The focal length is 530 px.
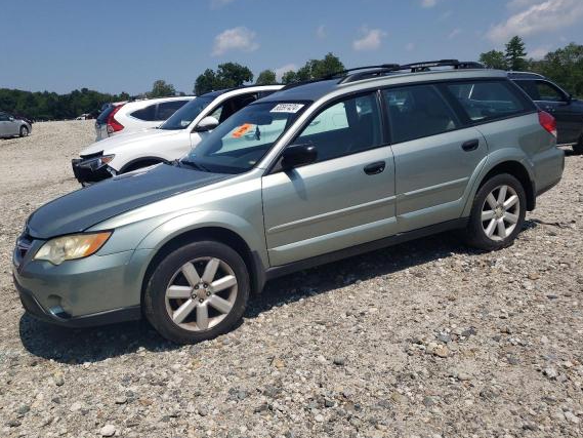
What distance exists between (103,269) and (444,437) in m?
2.31

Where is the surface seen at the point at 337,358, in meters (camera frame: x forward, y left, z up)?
(3.56, -0.31, -0.93)

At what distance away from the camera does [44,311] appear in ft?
11.9

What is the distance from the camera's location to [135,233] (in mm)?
3574

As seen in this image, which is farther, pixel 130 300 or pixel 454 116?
pixel 454 116

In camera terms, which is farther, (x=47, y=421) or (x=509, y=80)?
(x=509, y=80)

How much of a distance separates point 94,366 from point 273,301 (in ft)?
5.06

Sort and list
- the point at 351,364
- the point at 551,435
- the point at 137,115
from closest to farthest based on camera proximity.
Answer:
the point at 551,435 → the point at 351,364 → the point at 137,115

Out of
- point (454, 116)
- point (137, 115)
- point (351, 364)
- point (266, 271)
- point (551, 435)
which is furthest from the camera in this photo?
point (137, 115)

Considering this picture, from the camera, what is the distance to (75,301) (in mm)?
3517

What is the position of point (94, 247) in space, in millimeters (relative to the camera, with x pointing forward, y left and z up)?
(3535, 1320, -192)

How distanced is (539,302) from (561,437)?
67.1 inches

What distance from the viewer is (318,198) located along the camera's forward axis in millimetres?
4192

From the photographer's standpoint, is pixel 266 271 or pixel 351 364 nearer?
pixel 351 364

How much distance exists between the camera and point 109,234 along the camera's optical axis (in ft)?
11.7

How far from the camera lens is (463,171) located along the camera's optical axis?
4930 millimetres

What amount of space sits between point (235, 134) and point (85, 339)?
216 cm

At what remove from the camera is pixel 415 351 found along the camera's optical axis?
362cm

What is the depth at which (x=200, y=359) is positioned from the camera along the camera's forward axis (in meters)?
3.66

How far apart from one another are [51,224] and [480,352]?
3115 mm

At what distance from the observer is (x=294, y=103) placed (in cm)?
455

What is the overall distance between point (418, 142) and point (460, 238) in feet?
4.05

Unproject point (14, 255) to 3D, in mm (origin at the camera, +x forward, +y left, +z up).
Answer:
(3983, 2100, -280)
